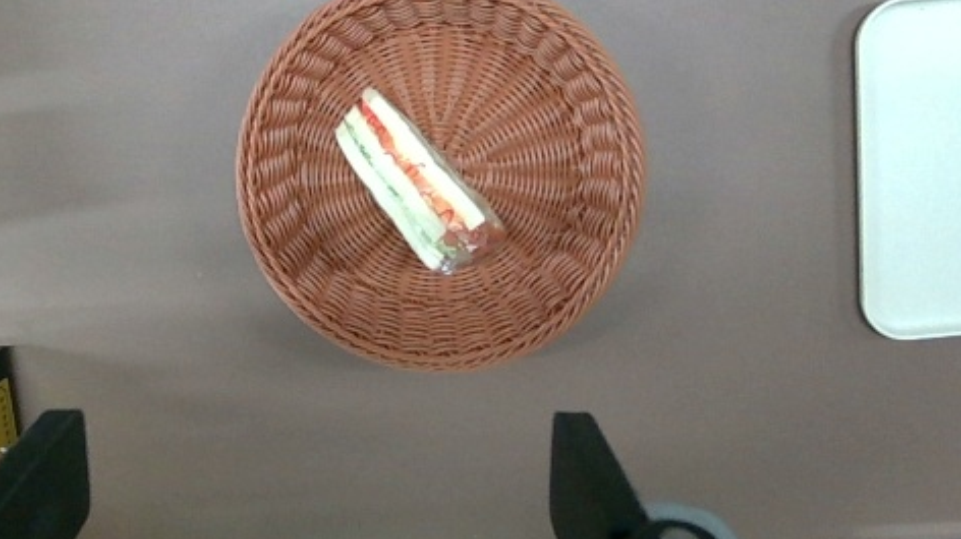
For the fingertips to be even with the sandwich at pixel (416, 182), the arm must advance 36.5 cm.
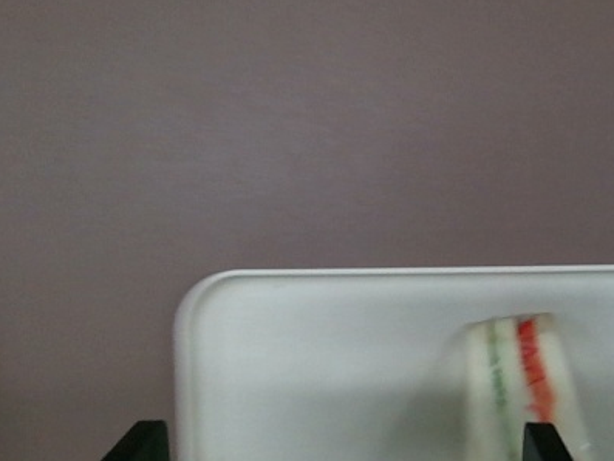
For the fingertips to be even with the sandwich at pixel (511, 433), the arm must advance 15.0 cm.
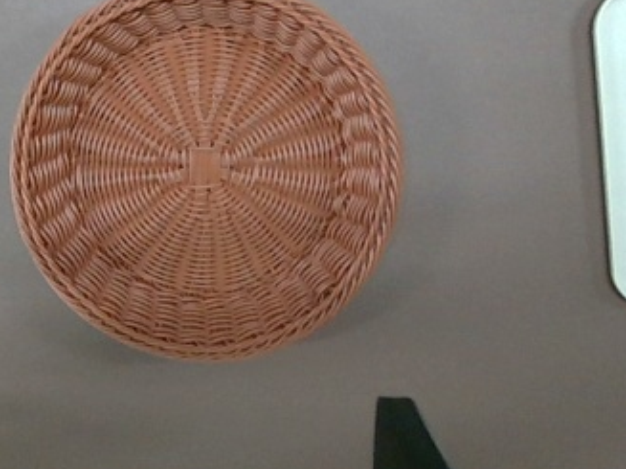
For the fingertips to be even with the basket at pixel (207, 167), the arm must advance 44.0 cm.
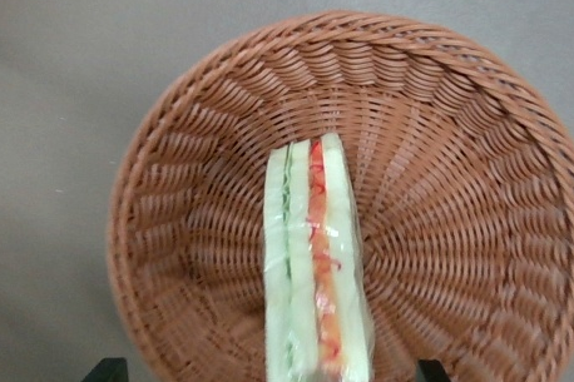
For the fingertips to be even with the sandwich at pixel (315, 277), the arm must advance 8.7 cm.
